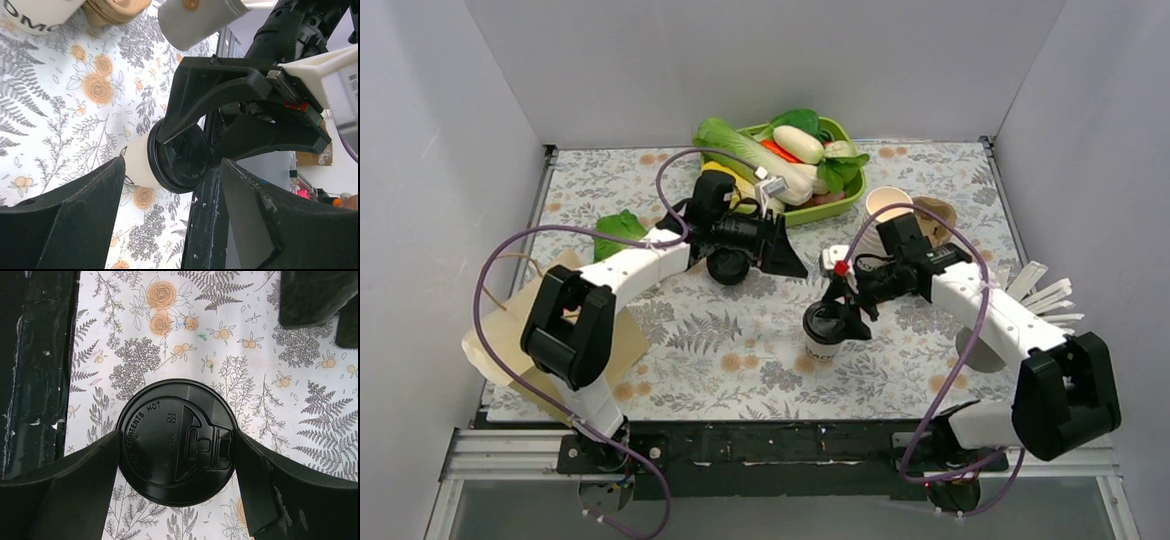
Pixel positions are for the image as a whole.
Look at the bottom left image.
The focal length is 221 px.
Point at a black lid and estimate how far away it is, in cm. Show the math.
Position in the image: (176, 448)
Edges: (176, 379), (176, 506)
Size in the image = 506 - 379 = 127 px
True size ~ 8.6 cm
Depth = focal length * true size / size in the image = 221 * 8.6 / 127 = 15.0 cm
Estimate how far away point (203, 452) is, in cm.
14.7
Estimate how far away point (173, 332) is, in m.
0.281
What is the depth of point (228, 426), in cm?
14.9
